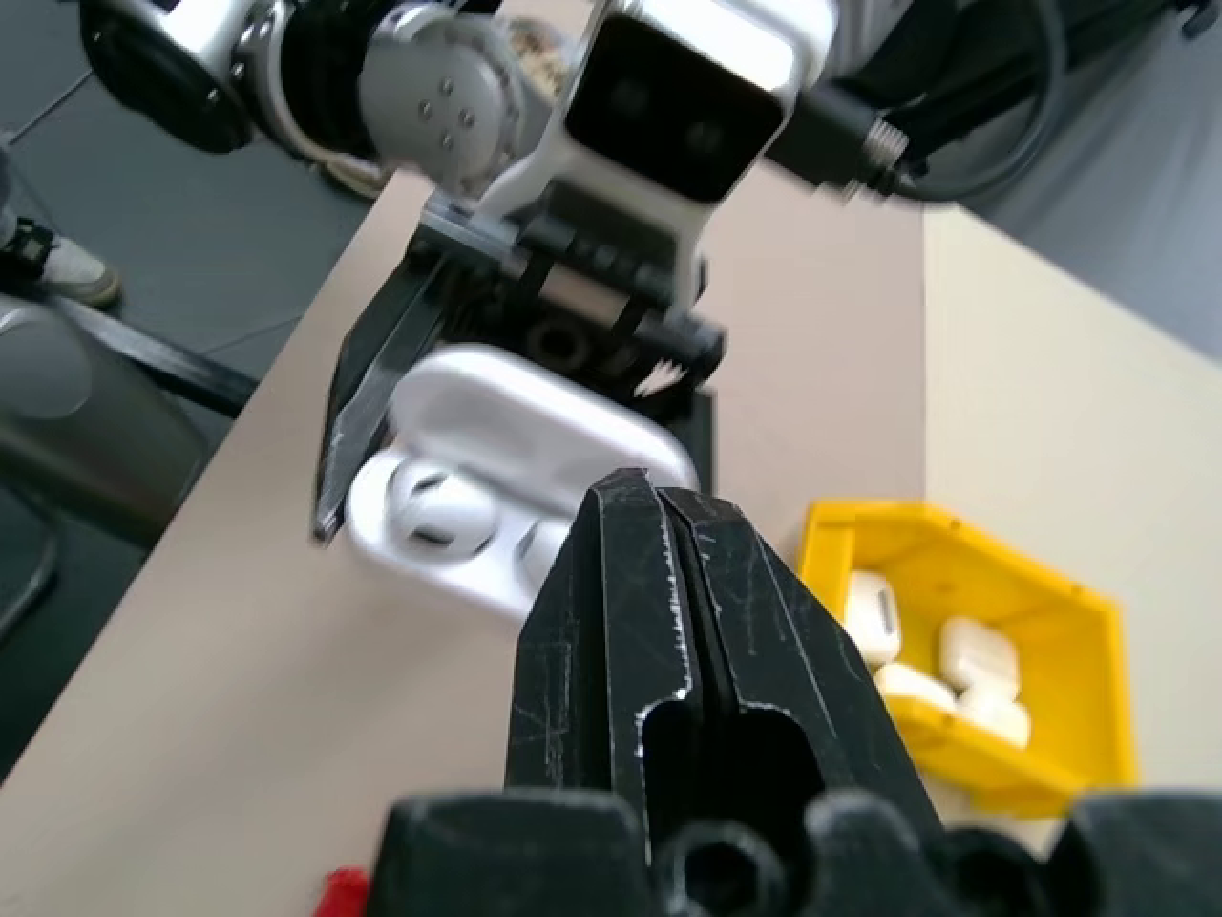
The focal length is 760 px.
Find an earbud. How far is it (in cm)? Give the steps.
Location: (440, 511)
Endpoints: (389, 491), (495, 529)
Apparent size = √((495 - 389)² + (529 - 491)²) = 113 px
Real size ≈ 1.8 cm
Distance = focal length × real size / apparent size = 760 × 1.8 / 113 = 12.1 cm
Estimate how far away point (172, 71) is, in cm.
26.9
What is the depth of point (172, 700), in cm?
27.3
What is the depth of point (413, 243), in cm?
15.9
